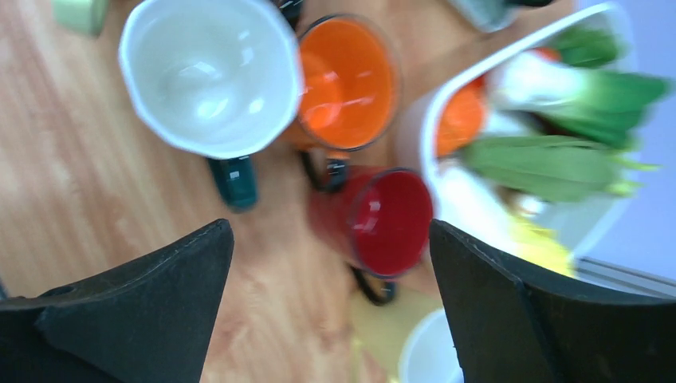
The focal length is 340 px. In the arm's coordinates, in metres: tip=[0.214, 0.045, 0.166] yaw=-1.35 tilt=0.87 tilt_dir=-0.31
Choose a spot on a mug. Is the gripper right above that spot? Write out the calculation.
Mug: at (369, 219)
Going straight down, the gripper lands at: (256, 198)
Gap right in the picture ≈ 0.136 m
Gap up in the picture ≈ -0.044 m
Picture right, in the arm's axes = (cos(yaw), sin(yaw)) = (cos(-1.35), sin(-1.35)) = (0.219, -0.976)
Picture up, in the arm's axes = (-sin(yaw), cos(yaw)) = (0.976, 0.219)
Move = gap right × picture right + gap up × picture up = 0.136 × (0.219, -0.976) + (-0.044) × (0.976, 0.219) = (-0.013, -0.142) m
Target = tip + move = (0.214, 0.045) + (-0.013, -0.142) = (0.201, -0.097) m
Distance to move = √((-0.013)² + (-0.142)²) = 0.143 m
Lined up (within 0.02 m)? 0.143 ≥ 0.02, so no
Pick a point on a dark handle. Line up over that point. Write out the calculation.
Dark handle: at (381, 295)
Going straight down, the gripper lands at: (256, 198)
Gap right in the picture ≈ 0.106 m
Gap up in the picture ≈ -0.095 m
Picture right, in the arm's axes = (cos(yaw), sin(yaw)) = (cos(-1.35), sin(-1.35)) = (0.219, -0.976)
Picture up, in the arm's axes = (-sin(yaw), cos(yaw)) = (0.976, 0.219)
Move = gap right × picture right + gap up × picture up = 0.106 × (0.219, -0.976) + (-0.095) × (0.976, 0.219) = (-0.070, -0.124) m
Target = tip + move = (0.214, 0.045) + (-0.070, -0.124) = (0.144, -0.079) m
Distance to move = √((-0.070)² + (-0.124)²) = 0.142 m
Lined up before the move (within 0.02 m)? 0.142 ≥ 0.02, so no
